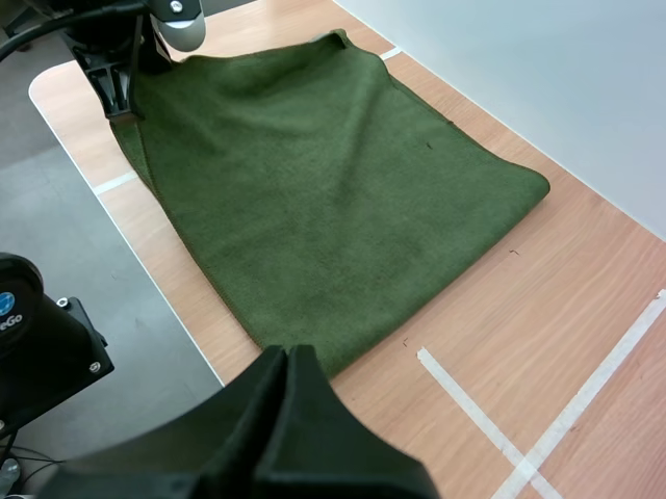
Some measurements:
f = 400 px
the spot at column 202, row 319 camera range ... 35 centimetres.
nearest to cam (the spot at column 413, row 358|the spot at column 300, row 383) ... The spot at column 300, row 383.
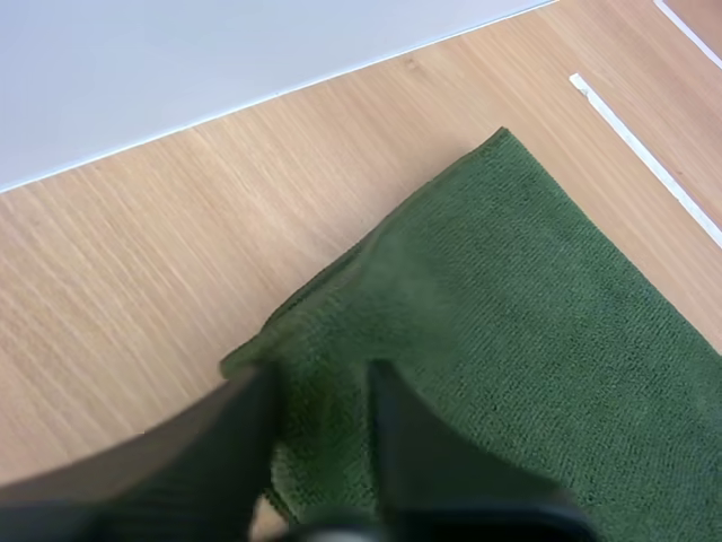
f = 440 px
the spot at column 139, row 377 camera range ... 15 centimetres.
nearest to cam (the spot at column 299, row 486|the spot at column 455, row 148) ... The spot at column 299, row 486.
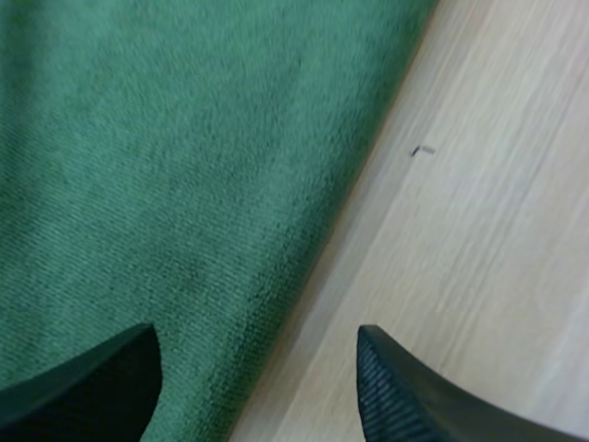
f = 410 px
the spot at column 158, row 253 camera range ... 17 centimetres.
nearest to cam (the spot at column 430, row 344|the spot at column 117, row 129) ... The spot at column 430, row 344.
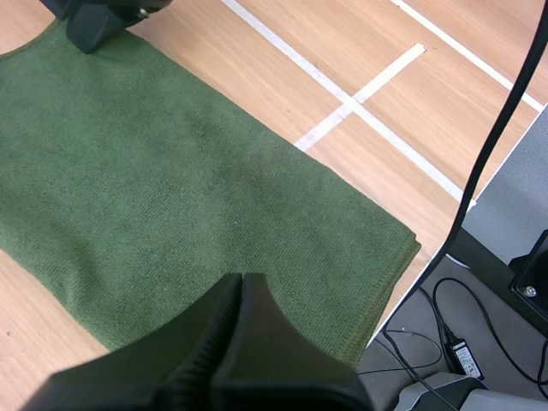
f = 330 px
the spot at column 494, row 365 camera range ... 98 centimetres.
